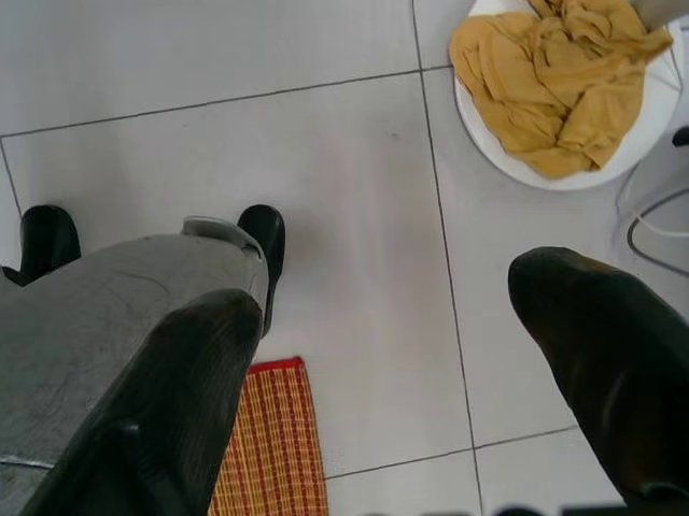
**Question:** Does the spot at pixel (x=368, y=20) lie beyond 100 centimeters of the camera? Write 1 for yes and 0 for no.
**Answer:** 0

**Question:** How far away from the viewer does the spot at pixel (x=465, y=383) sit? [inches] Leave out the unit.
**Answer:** 26.0

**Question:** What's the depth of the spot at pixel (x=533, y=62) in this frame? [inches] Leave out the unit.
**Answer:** 20.1

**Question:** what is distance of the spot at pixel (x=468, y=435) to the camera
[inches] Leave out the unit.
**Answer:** 26.6

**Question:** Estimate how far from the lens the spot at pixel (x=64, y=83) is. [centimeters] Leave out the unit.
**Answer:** 55.5

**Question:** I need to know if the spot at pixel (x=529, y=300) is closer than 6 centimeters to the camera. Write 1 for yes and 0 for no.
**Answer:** 0

